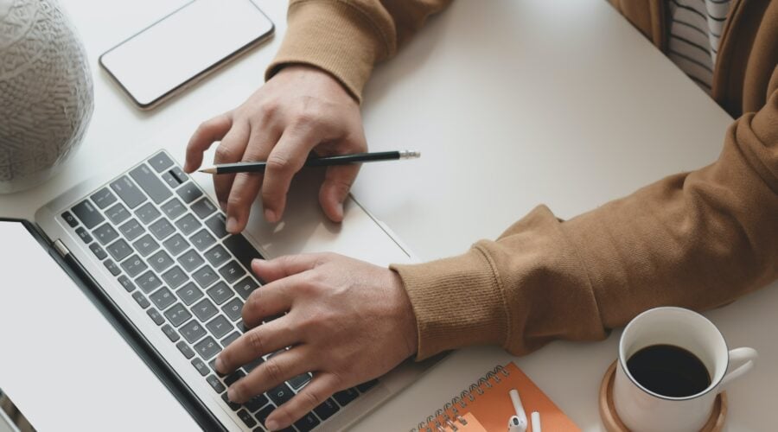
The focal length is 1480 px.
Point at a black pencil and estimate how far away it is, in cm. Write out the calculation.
Position in the image: (314, 162)
Opposite edges: (200, 171), (419, 154)
Apparent span = √((419 − 200)² + (171 − 154)²) = 220 px
Real span ≈ 18.0 cm
Depth = focal length × real span ÷ apparent span = 1480 × 18.0 ÷ 220 = 121.1 cm
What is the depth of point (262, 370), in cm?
110.4
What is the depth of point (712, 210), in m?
1.14
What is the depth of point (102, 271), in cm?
117.6
